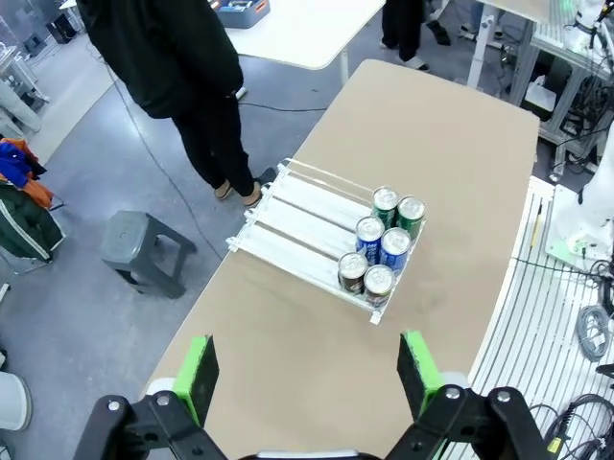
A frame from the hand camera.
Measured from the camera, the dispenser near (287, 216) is 80.8cm away.
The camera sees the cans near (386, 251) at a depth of 59.5cm.
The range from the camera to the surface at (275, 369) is 66.4cm.
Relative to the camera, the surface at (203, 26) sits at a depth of 86.1cm.
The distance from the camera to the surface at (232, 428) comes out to 61.7cm.
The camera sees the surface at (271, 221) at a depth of 80.7cm.
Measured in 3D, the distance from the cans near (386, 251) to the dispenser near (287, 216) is 29.2cm.
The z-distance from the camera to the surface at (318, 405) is 62.1cm.
